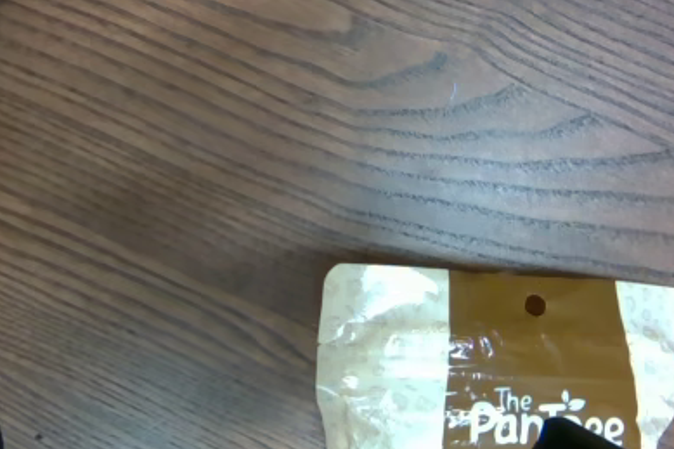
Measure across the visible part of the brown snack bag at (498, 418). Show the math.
Real span ≈ 12.7 cm
Edge pixels: (321, 408), (663, 429)
Span in the image = √((663 − 321)² + (429 − 408)²) = 343 px
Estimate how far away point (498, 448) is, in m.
0.19
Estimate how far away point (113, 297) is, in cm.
24.3
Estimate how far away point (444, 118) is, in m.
0.22
